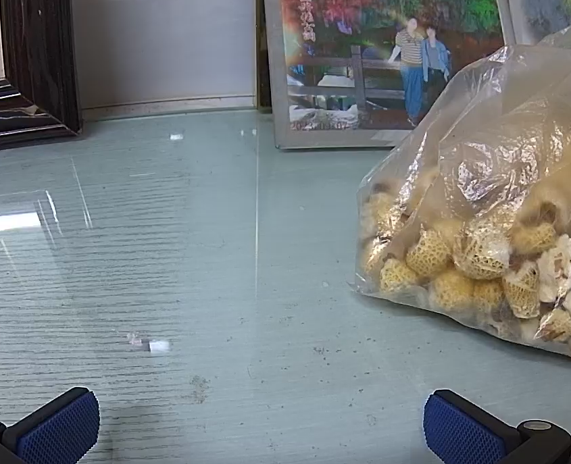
> Please tell me whether pixel (434, 5) or pixel (139, 366) is farther from the camera. Tell me briefly.
Pixel (434, 5), by depth.
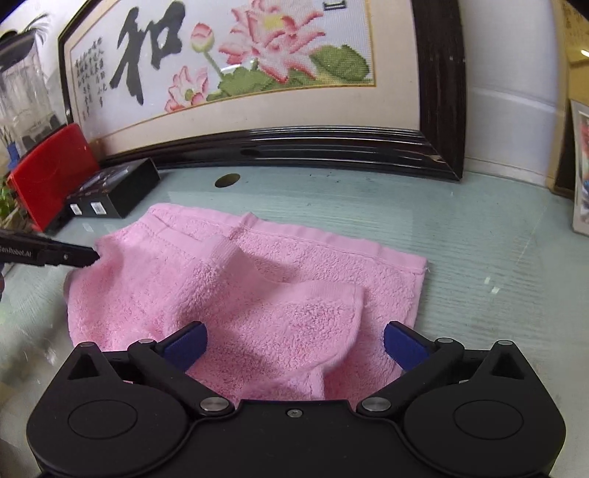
> Please tell me whether pixel (491, 269) or pixel (237, 222) is farther from the camera. Tell me briefly.
Pixel (237, 222), by depth.
